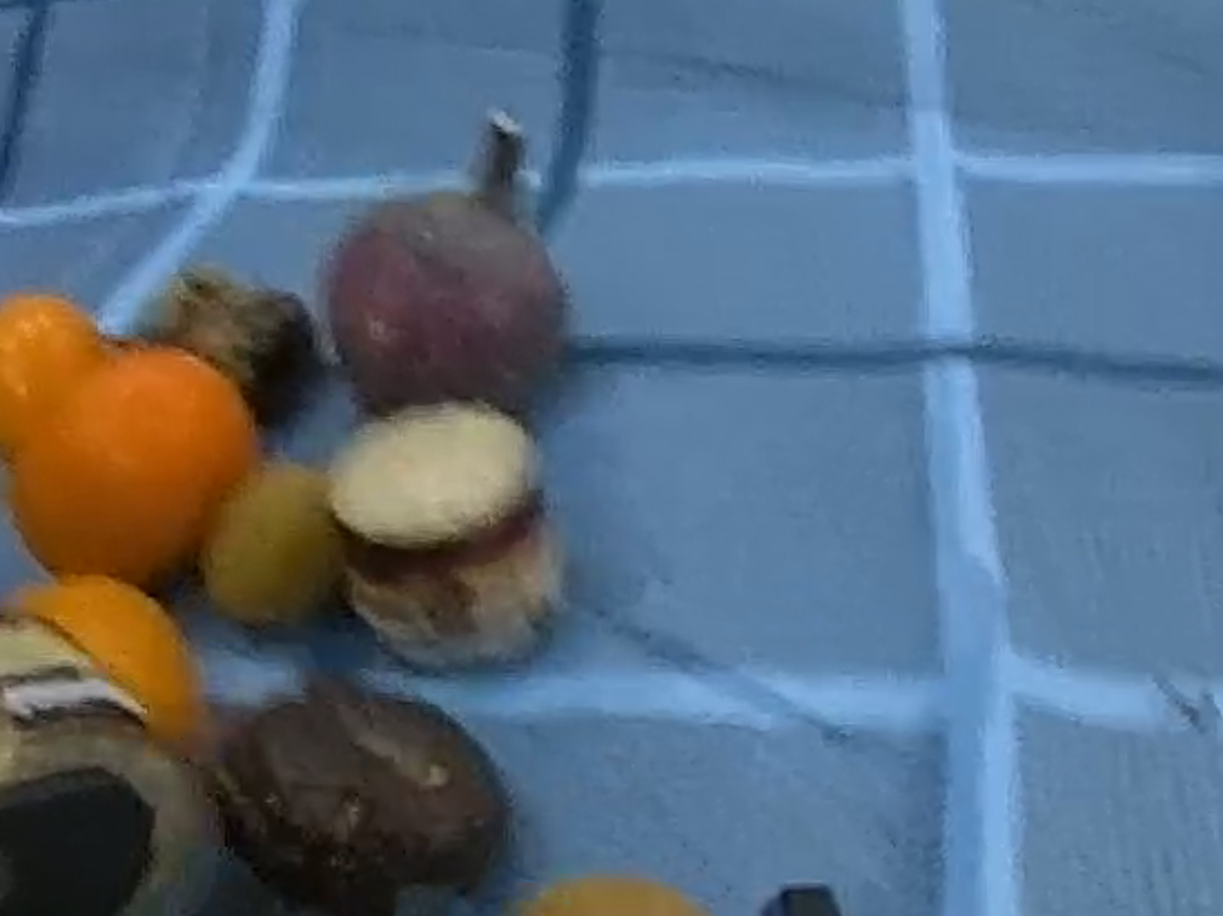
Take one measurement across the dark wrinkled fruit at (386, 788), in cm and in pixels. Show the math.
Real span ≈ 3.5 cm
Edge pixels: (239, 856), (478, 746)
Apparent span = √((478 - 239)² + (856 - 746)²) = 263 px
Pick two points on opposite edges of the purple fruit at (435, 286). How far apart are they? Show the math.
Real span ≈ 4.5 cm
Edge pixels: (327, 317), (548, 255)
Apparent span = √((548 - 327)² + (317 - 255)²) = 230 px
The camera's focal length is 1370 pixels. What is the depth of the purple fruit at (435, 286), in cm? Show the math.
Distance from the camera = focal length × real span / apparent span = 1370 × 4.5 / 230 = 26.8 cm
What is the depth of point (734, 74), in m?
0.39
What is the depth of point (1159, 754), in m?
0.19
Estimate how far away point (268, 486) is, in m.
0.23
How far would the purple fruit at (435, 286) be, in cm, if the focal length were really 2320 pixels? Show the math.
Distance from the camera = focal length × real span / apparent span = 2320 × 4.5 / 230 = 45.4 cm
